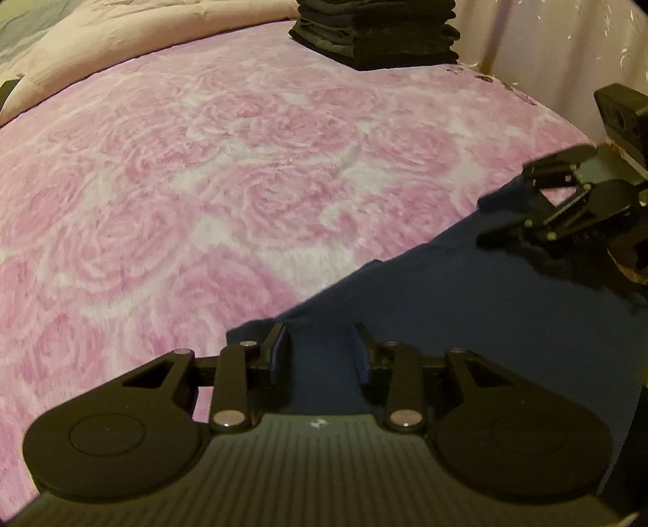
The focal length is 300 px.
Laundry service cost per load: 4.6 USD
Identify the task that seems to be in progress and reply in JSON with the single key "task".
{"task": "folding or spreading out a navy garment on a bed"}
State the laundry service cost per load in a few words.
4.6 USD per load
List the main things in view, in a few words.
Navy cloth, rose-patterned bedding, dark folded stack, curtain, black grippers
closer to camera: the pink rose-patterned blanket at (x=227, y=170) or the navy garment at (x=465, y=307)? Answer in a sentence.
The navy garment is closest.
Let me know the depth of the spot at pixel (x=319, y=160). (Unit: cm) Round it. Answer in a sentence.
It's 27 cm away.
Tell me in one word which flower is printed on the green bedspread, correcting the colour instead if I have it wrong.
Pink
Estimate the true distance between the spot at pixel (x=319, y=160) and the navy garment at (x=465, y=307). (Unit: cm) Round it. Answer in a sentence.
My estimate is 18 cm.
